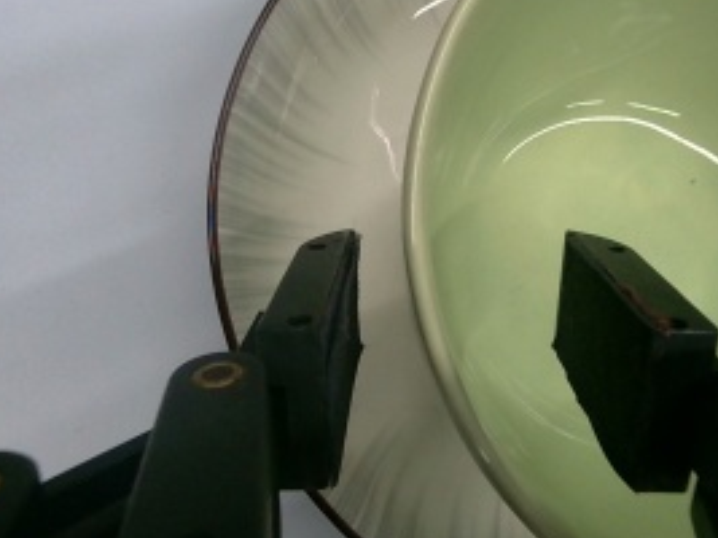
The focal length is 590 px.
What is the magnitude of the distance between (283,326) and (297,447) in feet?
0.052

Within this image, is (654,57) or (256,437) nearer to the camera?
(256,437)

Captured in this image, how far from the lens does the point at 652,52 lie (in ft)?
0.523

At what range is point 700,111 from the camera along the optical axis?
16.7 cm

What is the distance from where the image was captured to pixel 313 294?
0.083 m

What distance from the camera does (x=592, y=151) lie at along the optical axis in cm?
17.0

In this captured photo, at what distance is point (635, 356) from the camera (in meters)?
0.072

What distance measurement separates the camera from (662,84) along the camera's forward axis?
16.5 centimetres

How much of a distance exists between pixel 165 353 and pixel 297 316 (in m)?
0.082

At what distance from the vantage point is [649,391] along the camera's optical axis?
69mm

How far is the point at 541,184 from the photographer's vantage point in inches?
6.61

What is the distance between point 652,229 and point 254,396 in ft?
0.485

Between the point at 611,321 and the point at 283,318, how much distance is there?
45mm

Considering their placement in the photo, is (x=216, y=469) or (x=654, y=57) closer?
(x=216, y=469)

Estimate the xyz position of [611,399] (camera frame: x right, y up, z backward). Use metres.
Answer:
(0.035, -0.018, -0.079)

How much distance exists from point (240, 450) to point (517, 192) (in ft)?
0.421

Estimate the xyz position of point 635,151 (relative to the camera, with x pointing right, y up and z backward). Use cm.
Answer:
(8.4, 3.6, -17.1)

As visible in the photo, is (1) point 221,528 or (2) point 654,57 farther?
(2) point 654,57

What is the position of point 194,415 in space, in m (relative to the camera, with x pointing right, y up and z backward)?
(-0.018, -0.016, -0.065)

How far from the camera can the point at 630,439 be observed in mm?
73
